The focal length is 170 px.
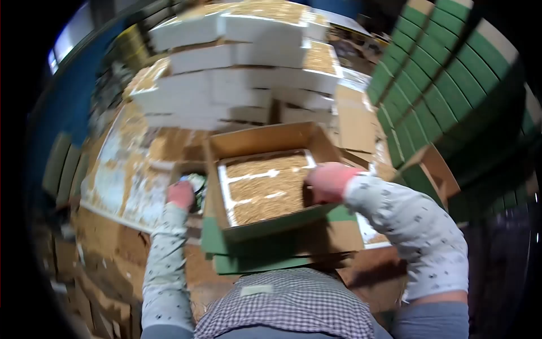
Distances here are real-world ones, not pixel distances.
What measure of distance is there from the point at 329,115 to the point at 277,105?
18.3 cm

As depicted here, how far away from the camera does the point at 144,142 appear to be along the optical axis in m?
0.614

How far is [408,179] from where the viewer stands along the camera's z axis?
0.537 meters

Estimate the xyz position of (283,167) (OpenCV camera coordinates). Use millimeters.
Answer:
(-14, -15, 432)

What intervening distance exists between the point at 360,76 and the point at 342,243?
1.292 m

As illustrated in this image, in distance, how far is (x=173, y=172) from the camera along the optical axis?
485 millimetres

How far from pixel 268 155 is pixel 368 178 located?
0.888 ft

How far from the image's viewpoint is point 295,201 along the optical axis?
0.383 m

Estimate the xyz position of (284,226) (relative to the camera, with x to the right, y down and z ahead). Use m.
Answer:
(-0.009, 0.121, 0.393)

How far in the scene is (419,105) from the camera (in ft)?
1.861

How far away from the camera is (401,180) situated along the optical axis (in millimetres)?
553

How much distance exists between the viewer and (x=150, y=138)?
0.594 meters

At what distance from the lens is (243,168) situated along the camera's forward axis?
40.5 centimetres

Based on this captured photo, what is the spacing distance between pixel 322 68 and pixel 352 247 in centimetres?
52.1

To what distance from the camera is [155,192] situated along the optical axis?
55.3cm

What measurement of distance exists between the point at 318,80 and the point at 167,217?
0.531 meters

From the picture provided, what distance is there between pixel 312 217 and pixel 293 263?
140mm

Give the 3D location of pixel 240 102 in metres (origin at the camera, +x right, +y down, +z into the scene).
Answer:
(-0.154, -0.230, 0.511)
